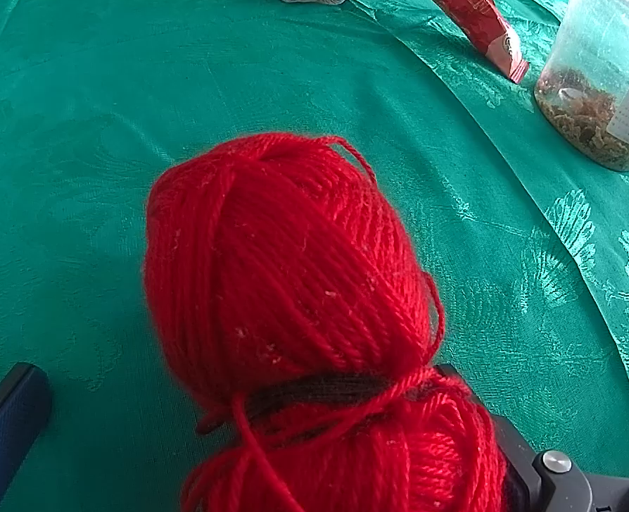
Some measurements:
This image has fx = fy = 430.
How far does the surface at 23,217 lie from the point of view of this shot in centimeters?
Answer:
It's about 13.9 cm away.
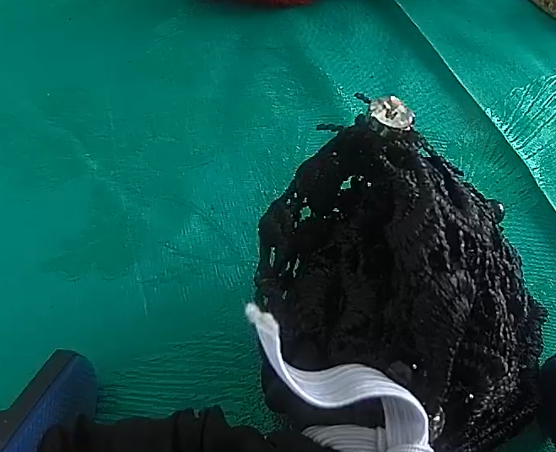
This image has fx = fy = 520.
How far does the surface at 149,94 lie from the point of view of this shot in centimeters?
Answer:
It's about 17.6 cm away.
